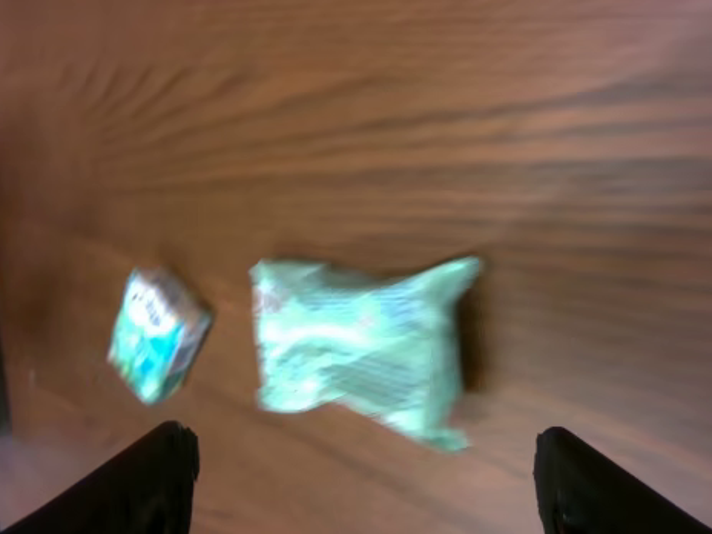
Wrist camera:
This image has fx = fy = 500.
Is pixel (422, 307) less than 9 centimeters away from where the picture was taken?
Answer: no
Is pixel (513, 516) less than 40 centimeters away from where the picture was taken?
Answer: yes
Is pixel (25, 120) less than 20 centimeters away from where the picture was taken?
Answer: no
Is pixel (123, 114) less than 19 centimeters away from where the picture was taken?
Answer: no
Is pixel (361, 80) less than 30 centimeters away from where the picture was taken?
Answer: yes
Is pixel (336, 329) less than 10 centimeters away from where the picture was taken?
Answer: no
